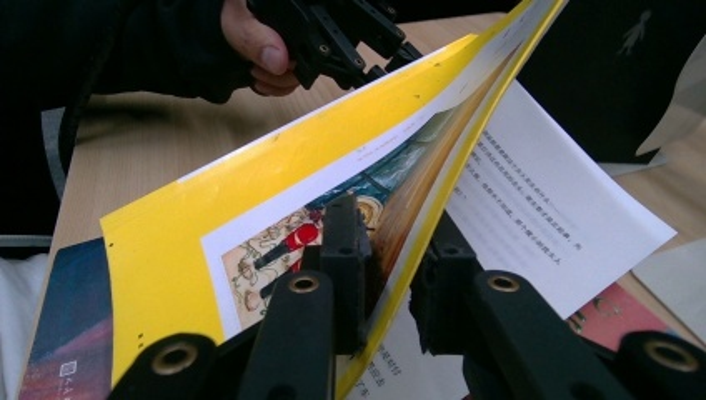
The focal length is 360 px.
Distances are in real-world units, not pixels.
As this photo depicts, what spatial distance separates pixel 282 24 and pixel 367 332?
0.675 feet

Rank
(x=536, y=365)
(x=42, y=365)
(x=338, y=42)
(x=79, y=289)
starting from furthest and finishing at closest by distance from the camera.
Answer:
(x=338, y=42) > (x=79, y=289) > (x=42, y=365) > (x=536, y=365)

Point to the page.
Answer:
[551,225]

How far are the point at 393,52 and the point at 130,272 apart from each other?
0.671ft

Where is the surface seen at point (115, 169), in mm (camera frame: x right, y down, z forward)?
(-191, -26, 291)

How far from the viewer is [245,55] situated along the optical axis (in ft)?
0.806

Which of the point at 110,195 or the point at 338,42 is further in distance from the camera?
the point at 110,195

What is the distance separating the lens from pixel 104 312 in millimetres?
155

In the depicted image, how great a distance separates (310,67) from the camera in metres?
0.231

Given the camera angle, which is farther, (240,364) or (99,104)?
(99,104)

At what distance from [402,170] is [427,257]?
72mm

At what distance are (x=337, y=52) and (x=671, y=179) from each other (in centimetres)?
29.7

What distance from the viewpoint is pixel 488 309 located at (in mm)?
63

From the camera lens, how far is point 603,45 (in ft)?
0.798

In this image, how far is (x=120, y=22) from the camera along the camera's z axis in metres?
0.273

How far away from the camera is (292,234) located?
14.8cm

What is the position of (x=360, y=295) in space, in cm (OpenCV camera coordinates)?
(0.2, 2.1, 7.9)

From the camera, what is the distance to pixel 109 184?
10.95 inches
